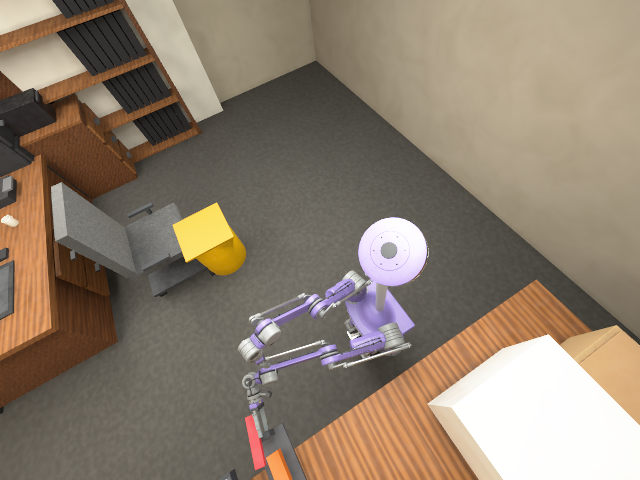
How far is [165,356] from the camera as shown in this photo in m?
2.593

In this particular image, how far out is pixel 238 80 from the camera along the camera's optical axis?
4.314 m

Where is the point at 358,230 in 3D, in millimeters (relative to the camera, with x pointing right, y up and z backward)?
(419, 103, -3024)

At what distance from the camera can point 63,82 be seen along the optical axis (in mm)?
3107

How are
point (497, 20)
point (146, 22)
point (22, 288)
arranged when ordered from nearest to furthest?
1. point (497, 20)
2. point (22, 288)
3. point (146, 22)

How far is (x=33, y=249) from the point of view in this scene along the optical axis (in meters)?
2.379

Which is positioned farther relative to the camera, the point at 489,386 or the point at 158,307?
the point at 158,307

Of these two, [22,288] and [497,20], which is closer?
[497,20]

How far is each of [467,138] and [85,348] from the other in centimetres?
407.8

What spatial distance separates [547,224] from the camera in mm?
2464

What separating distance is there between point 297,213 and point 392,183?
1.176 metres

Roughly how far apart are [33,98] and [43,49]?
550mm

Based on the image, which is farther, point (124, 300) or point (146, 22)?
point (146, 22)

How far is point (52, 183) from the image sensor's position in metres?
3.016

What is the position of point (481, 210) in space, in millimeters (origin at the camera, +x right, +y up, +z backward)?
(1732, 316, -2979)

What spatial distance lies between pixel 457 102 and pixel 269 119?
2.555 metres

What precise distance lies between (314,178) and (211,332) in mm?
2071

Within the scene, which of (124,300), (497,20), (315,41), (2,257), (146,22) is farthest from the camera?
(315,41)

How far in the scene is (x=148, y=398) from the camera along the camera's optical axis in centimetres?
243.4

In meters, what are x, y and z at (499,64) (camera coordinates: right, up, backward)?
(1.387, 1.356, -2.146)

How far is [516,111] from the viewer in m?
2.211

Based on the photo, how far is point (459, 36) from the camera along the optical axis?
231.4 cm

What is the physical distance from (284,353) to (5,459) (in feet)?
9.574
